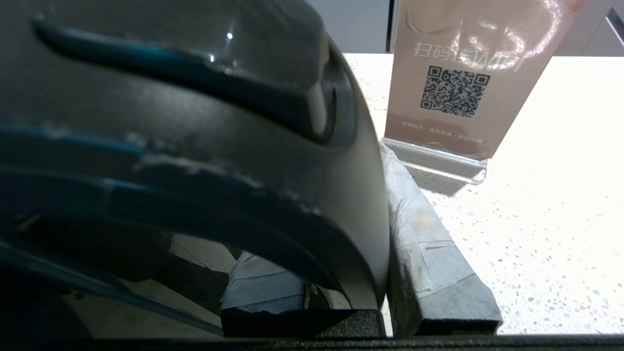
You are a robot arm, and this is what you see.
Input: Which is closest to the camera between pixel (344,29) and pixel (495,248)?
Output: pixel (495,248)
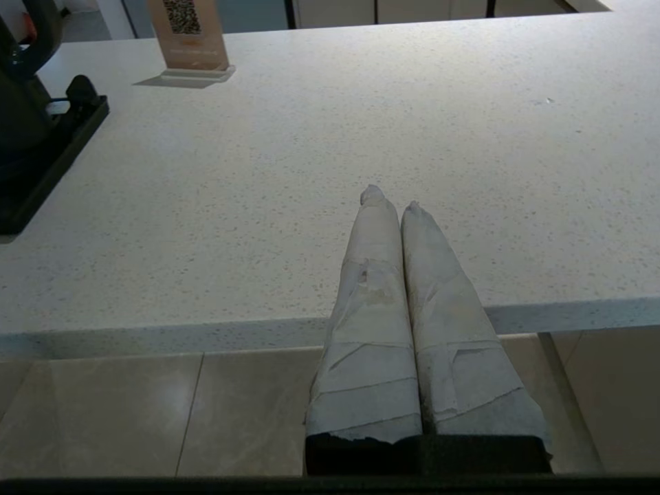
Input: Which is closest to the camera between pixel (89,251) and pixel (40,93)?
Output: pixel (89,251)
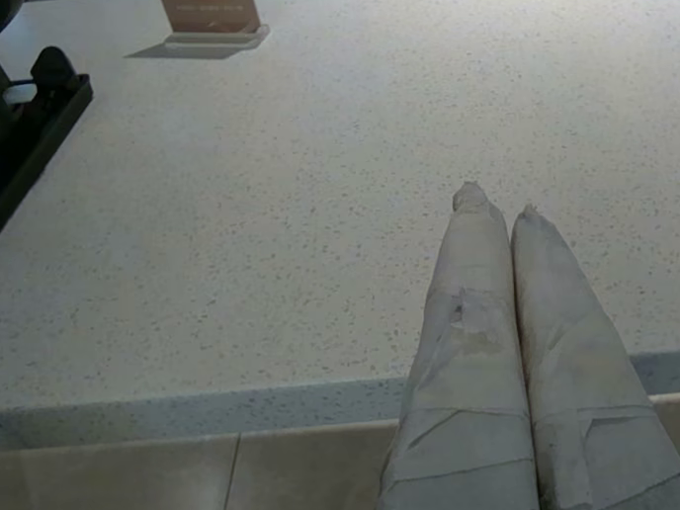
Input: Which is closest to the camera between pixel (187,310) and pixel (320,43)?
Output: pixel (187,310)
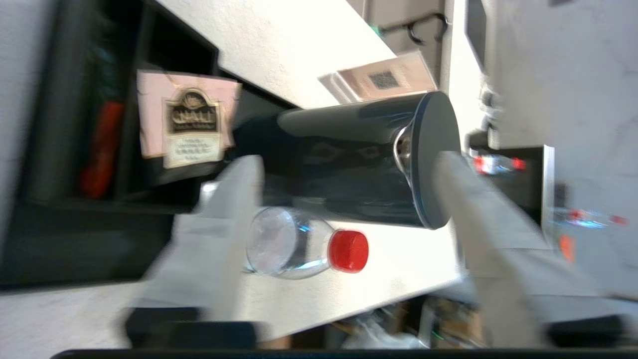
Input: Which is closest to the camera between pixel (296,130) and pixel (79,25)?
Output: pixel (79,25)
